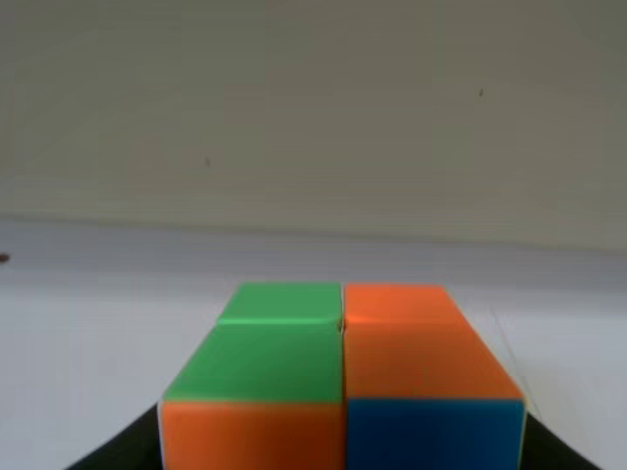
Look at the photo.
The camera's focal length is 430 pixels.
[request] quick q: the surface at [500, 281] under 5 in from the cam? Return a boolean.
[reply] False
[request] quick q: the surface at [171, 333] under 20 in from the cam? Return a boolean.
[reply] True
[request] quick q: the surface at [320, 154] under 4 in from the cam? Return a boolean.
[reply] False
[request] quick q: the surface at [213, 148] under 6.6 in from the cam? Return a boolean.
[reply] False
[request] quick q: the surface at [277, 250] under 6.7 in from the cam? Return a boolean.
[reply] False
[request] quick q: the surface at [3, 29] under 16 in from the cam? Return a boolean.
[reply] True
